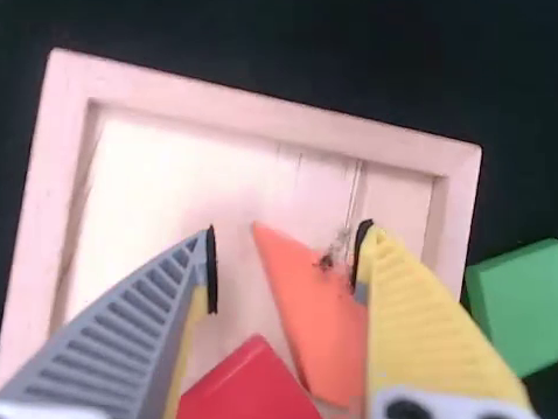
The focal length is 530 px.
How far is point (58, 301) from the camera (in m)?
0.131
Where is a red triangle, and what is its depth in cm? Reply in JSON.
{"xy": [250, 405], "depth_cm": 13.9}
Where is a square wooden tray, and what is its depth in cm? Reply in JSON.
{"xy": [267, 109], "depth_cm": 14.5}
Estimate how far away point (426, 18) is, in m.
0.166
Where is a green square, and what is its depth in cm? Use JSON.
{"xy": [524, 300], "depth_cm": 16.5}
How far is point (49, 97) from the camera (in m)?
0.129
